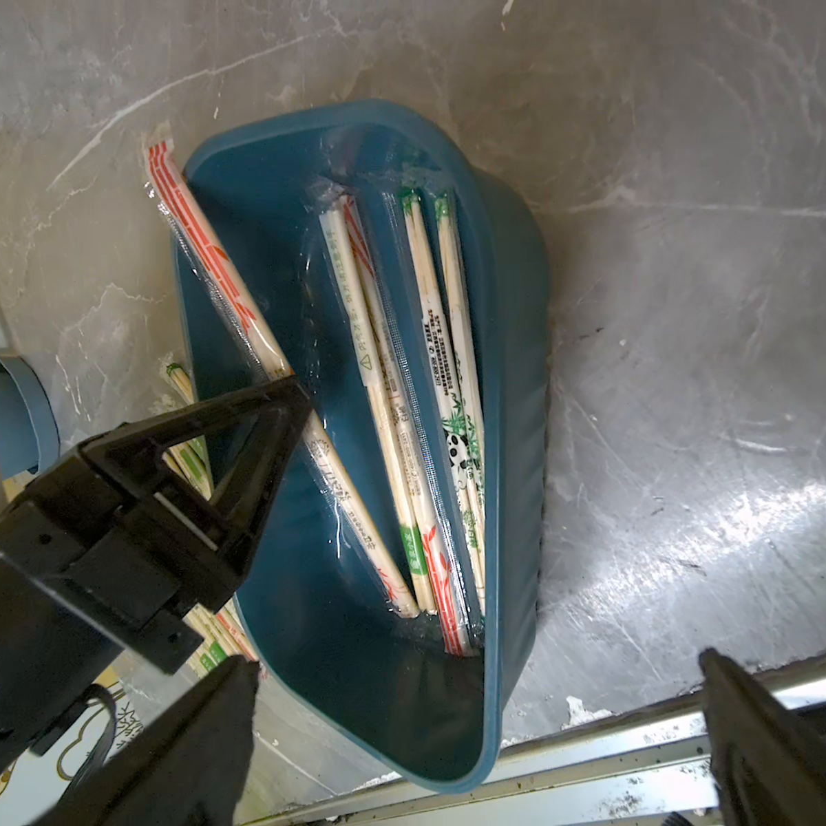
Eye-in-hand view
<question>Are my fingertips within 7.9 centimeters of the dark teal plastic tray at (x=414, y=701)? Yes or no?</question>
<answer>No.</answer>
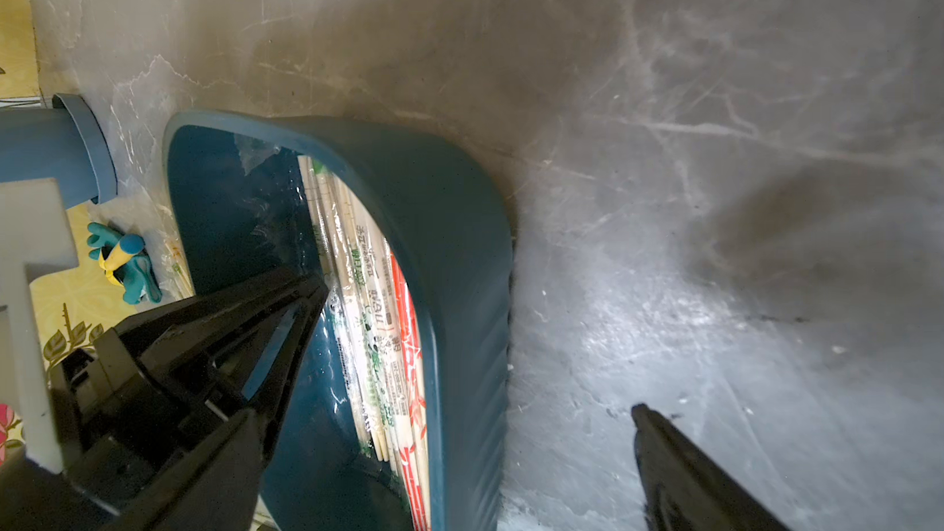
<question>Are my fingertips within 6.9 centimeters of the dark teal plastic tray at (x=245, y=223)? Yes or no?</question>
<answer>No.</answer>
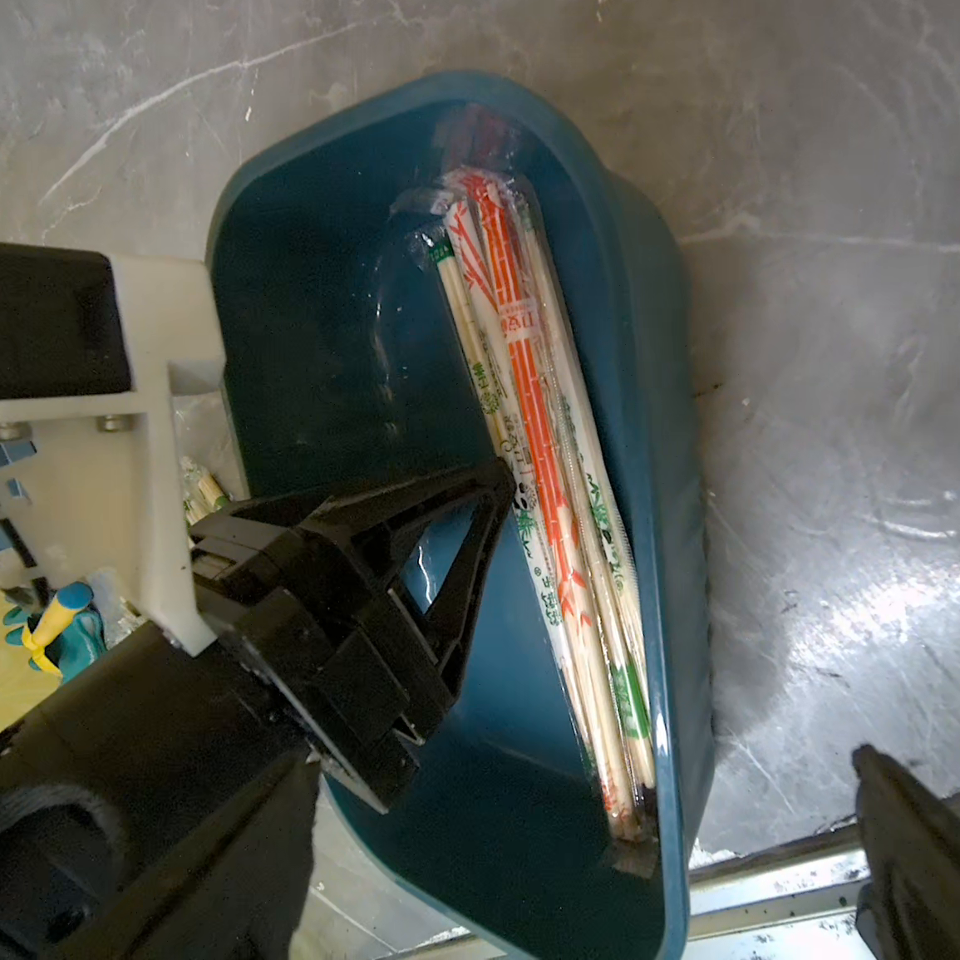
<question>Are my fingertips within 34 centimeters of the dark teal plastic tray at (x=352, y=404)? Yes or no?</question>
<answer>Yes.</answer>
